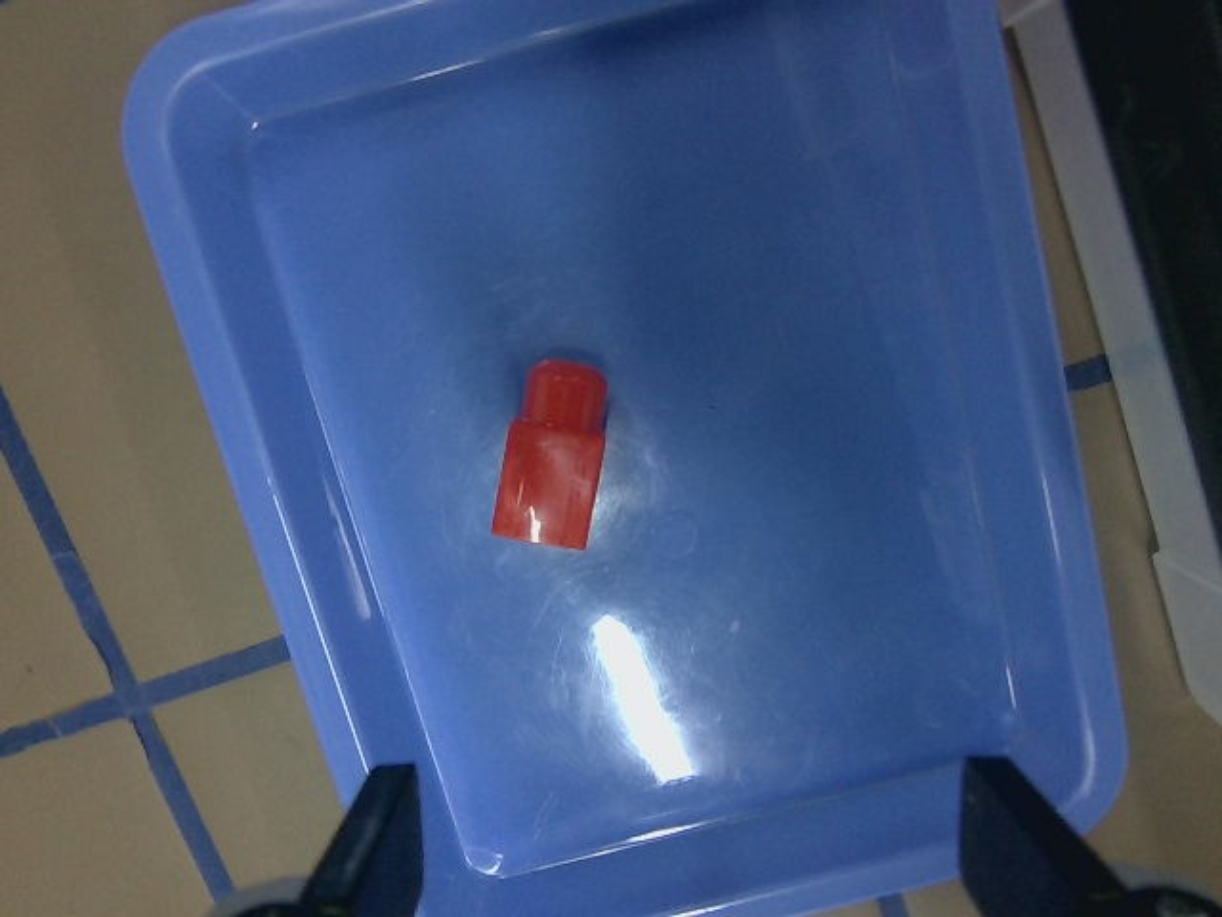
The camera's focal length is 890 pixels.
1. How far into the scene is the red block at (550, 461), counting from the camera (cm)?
27.8 cm.
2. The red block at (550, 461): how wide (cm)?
3.1 cm.
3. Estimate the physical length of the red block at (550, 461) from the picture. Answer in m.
0.060 m.
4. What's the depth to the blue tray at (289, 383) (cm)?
29.5 cm.
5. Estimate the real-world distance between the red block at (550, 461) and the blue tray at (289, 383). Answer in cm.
9.4 cm.
